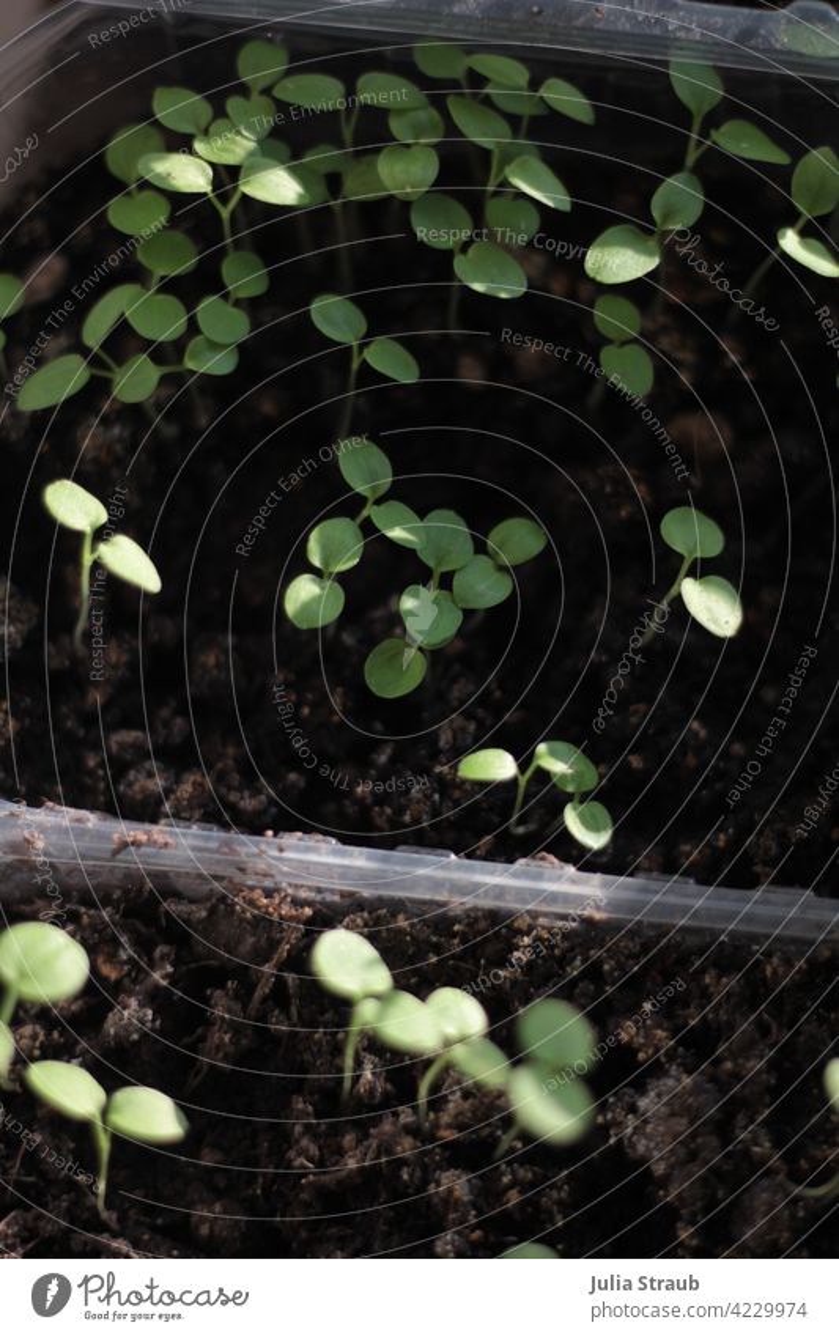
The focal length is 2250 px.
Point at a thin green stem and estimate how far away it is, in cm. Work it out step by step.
Position in the image: (84, 589)
Edges: (77, 649), (88, 531)
Size in the image = sqrt((88 - 77)^2 + (649 - 531)^2) = 119 px
Actual size ≈ 1.5 cm
Distance from the camera = focal length * actual size / size in the image = 2250 * 1.5 / 119 = 28.4 cm
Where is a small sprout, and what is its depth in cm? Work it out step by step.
Position in the image: (103, 553)
Edges: (59, 480), (145, 592)
Size in the image = sqrt((145 - 59)^2 + (592 - 480)^2) = 141 px
Actual size ≈ 1.7 cm
Distance from the camera = focal length * actual size / size in the image = 2250 * 1.7 / 141 = 27.1 cm
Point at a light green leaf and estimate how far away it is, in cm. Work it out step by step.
Position in the image: (550, 1107)
Edges: (509, 1080), (587, 1130)
Size in the image = sqrt((587 - 509)^2 + (1130 - 1080)^2) = 93 px
Actual size ≈ 1.1 cm
Distance from the camera = focal length * actual size / size in the image = 2250 * 1.1 / 93 = 26.6 cm
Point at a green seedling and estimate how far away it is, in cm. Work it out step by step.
Position in the image: (351, 985)
Edges: (345, 929), (345, 1100)
Size in the image = 1100 - 929 = 171 px
Actual size ≈ 1.9 cm
Distance from the camera = focal length * actual size / size in the image = 2250 * 1.9 / 171 = 25.0 cm
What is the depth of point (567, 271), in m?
0.320
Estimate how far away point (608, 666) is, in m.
0.296
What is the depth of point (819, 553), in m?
0.306
